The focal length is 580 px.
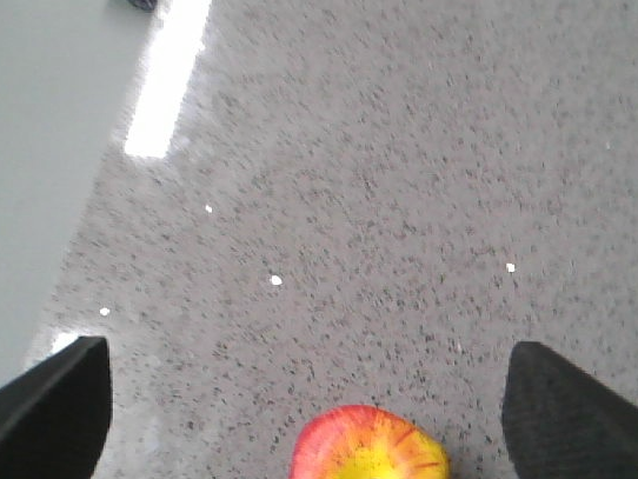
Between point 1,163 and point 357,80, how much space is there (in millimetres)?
1250

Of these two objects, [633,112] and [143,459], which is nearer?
[143,459]

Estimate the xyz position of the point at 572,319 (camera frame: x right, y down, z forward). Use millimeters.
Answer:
(138, 44, 319)

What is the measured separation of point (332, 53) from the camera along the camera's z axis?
1.402 ft

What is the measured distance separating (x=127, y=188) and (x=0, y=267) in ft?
3.56

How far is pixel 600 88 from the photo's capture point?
15.86 inches

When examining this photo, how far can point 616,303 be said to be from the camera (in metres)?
0.32

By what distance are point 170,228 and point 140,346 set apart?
75 mm

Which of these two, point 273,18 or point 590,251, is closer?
point 590,251

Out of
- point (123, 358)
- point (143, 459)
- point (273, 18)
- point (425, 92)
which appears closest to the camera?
point (143, 459)

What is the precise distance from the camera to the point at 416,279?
13.13 inches

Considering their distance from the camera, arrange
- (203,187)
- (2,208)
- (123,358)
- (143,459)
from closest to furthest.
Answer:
(143,459), (123,358), (203,187), (2,208)

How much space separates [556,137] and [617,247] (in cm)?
8.5

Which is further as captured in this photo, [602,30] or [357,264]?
[602,30]

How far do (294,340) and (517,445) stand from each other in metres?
0.22

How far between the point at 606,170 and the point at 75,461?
0.36 metres

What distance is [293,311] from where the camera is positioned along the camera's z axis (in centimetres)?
32.6

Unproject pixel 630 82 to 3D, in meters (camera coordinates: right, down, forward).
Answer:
(0.215, -0.108, 0.405)

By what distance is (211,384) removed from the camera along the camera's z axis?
1.005 ft

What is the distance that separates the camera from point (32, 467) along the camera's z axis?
85 mm

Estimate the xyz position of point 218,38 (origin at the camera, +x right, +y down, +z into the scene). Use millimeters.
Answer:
(-76, -153, 439)

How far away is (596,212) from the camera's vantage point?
35.3 cm

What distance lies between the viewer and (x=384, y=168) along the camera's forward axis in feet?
1.23
